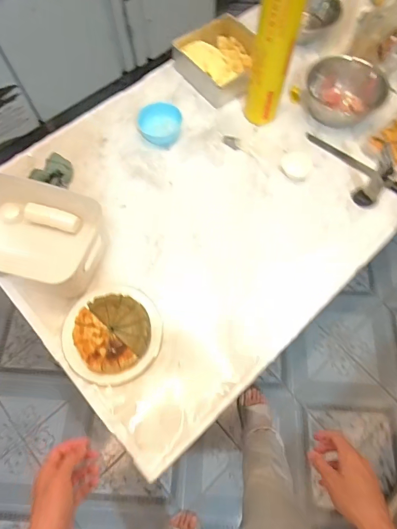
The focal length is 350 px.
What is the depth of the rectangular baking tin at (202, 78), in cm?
100.2
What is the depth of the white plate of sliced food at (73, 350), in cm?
71.7
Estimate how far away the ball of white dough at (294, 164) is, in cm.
88.7
